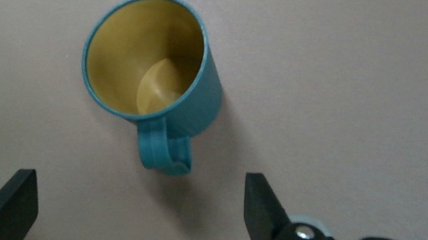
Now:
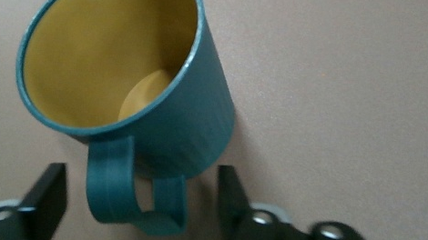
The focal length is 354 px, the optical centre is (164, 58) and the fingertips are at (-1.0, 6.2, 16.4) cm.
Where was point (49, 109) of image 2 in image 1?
[106, 99]
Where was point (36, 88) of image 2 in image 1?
[95, 84]
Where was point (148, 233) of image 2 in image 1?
[168, 174]
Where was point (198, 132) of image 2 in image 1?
[201, 111]
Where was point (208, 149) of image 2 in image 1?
[206, 119]
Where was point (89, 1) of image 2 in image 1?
[122, 21]
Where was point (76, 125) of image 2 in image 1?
[129, 111]
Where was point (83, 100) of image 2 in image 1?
[116, 86]
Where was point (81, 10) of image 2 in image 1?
[116, 27]
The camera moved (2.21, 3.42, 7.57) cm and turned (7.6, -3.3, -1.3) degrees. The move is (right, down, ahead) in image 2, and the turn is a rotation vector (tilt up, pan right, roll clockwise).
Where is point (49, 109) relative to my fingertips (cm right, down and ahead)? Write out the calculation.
Same point in image 1: (106, 99)
Lens distortion: small
Corrected for the turn = (106, 99) rotated by (-7.6, 3.3, 1.3) degrees = (124, 146)
Shift in x = 124 - 49 = 75 px
Pixels from centre = 124 - 164 = -40 px
Depth = (focal length * move right - pixels from centre * move ahead) / shift = (354 * 2.21 - (-40) * 7.57) / 75 = (782.34 - (-302.8)) / 75 = 1085.14 / 75 = 14.5 cm
Right of the camera = (x - centre x) * depth / focal length = (49 - 164) * 14.5 / 354 = -4.7 cm
Down from the camera = (y - centre y) * depth / focal length = (109 - 58) * 14.5 / 354 = 2.1 cm
From the fingertips = (right, down, depth) - fingertips = (-4.7, 2.1, 14.5) - (-1.0, 6.2, 16.4) = (-3.7, -4.1, -1.9) cm
Between the fingers? no
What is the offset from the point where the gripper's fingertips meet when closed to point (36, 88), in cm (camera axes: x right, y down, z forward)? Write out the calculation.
Same point in image 1: (95, 84)
Lens distortion: small
Corrected for the turn = (95, 84) rotated by (-7.6, 3.3, 1.3) degrees = (114, 130)
Shift in x = 114 - 36 = 78 px
Pixels from centre = 114 - 164 = -50 px
Depth = (focal length * move right - pixels from centre * move ahead) / shift = (354 * 2.21 - (-50) * 7.57) / 78 = (782.34 - (-378.5)) / 78 = 1160.84 / 78 = 14.9 cm
Right of the camera = (x - centre x) * depth / focal length = (36 - 164) * 14.9 / 354 = -5.4 cm
Down from the camera = (y - centre y) * depth / focal length = (88 - 58) * 14.9 / 354 = 1.3 cm
From the fingertips = (right, down, depth) - fingertips = (-5.4, 1.3, 14.9) - (-1.0, 6.2, 16.4) = (-4.4, -4.9, -1.5) cm
Between the fingers? no
